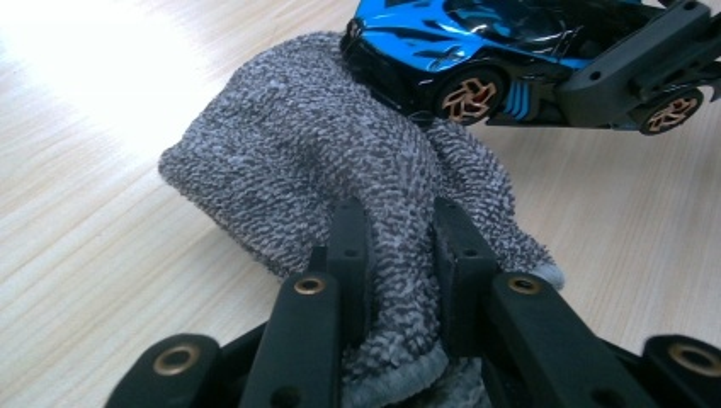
Question: Checking: how far is the grey cloth at (340, 160) from my camera right now?
A: 194 millimetres
B: 95 millimetres
Answer: B: 95 millimetres

Question: Checking: how far is point (339, 101) from my camera right now?
A: 107 millimetres
B: 33 millimetres
C: 59 millimetres
Answer: A: 107 millimetres

Question: Checking: how far is the car at (485, 51) from my camera right now?
A: 23 millimetres
B: 50 millimetres
C: 108 millimetres
Answer: C: 108 millimetres

Question: Checking: how far is point (244, 308) from my camera right now?
A: 328 millimetres
B: 152 millimetres
Answer: B: 152 millimetres

